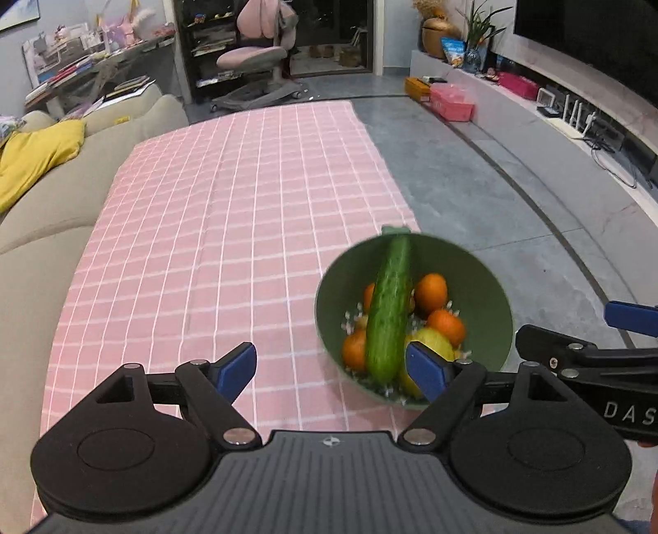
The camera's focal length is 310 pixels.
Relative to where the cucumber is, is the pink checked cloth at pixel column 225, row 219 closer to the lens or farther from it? farther
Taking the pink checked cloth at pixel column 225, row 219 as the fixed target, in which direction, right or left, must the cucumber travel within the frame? left
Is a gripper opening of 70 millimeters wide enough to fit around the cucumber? yes
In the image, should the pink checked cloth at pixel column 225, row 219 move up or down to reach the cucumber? down
